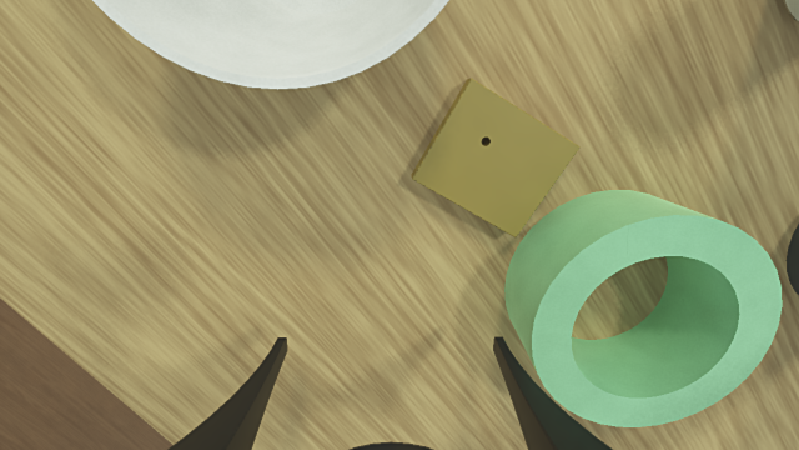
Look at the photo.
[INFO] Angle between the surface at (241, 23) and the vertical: 28°
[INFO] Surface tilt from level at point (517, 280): 90°
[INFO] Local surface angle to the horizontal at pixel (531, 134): 0°
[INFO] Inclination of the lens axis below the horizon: 72°
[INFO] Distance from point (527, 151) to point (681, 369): 5 in
